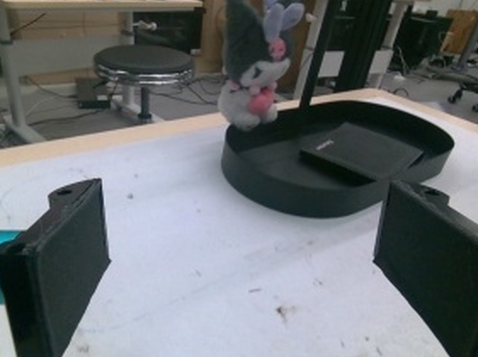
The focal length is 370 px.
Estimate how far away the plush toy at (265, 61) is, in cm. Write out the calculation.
Actual size ≈ 6.0 cm
Opposite edges: (225, 58), (289, 63)
Size in pixels = √((289 − 225)² + (63 − 58)²) = 64 px
Depth = focal length × actual size ÷ size in pixels = 370 × 6.0 ÷ 64 = 34.7 cm
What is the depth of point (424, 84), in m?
3.50
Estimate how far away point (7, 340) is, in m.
0.19
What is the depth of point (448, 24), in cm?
356.8
